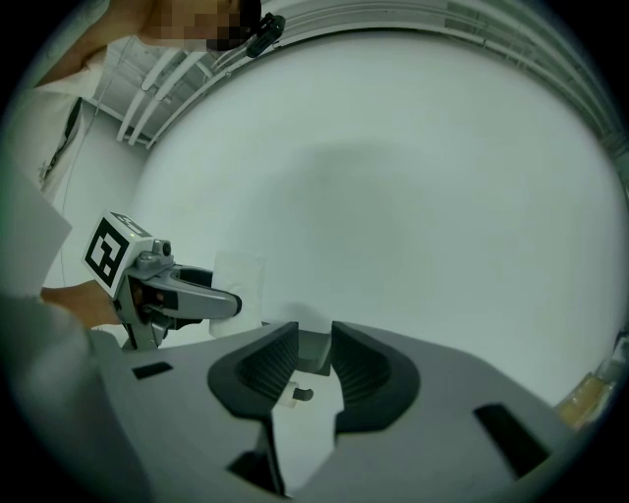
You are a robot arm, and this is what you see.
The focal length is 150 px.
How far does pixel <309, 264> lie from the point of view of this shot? 260 millimetres
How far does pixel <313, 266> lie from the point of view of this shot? 257 millimetres
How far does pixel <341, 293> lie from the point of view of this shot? 238 millimetres
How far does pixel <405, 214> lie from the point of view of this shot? 227 millimetres
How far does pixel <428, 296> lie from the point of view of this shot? 199 millimetres
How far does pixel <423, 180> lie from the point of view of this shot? 225 millimetres
